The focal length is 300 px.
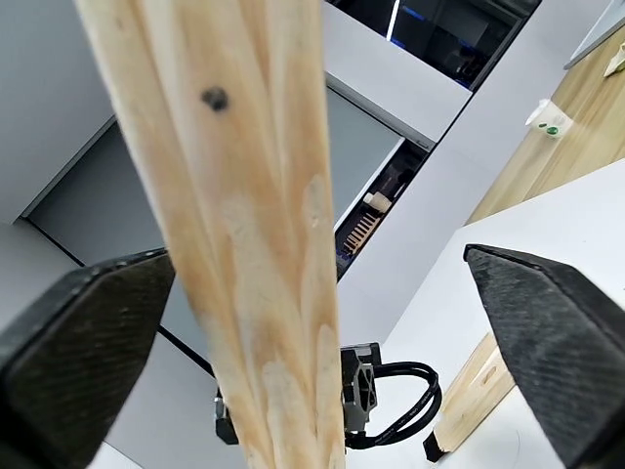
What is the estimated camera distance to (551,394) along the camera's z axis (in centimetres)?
6.0

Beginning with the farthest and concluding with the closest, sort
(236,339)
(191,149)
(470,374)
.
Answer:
(470,374)
(236,339)
(191,149)

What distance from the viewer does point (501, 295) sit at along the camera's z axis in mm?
79

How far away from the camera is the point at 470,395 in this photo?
0.394 metres

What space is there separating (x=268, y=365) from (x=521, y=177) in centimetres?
94.4

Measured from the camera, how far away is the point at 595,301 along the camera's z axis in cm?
5.5

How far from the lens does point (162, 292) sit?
0.082 metres

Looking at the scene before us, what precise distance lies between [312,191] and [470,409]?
429 mm

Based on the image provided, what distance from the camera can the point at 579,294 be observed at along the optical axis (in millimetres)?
57

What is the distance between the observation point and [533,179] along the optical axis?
718mm

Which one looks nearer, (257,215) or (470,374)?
(257,215)

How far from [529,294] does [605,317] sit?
0.017m

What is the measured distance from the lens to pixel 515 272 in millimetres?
73

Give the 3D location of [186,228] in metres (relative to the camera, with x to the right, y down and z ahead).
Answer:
(-0.029, -0.003, 0.064)

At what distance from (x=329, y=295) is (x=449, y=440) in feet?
1.344

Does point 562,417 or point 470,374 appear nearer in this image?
point 562,417

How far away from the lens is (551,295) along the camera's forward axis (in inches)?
2.42

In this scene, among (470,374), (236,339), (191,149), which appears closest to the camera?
(191,149)

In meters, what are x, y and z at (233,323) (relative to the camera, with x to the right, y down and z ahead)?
(-0.022, 0.021, 0.077)

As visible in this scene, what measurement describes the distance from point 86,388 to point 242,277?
0.037m

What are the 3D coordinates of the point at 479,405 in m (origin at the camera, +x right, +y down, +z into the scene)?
(0.197, 0.199, 0.368)

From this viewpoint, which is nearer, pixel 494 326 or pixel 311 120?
pixel 311 120

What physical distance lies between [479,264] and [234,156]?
0.251ft
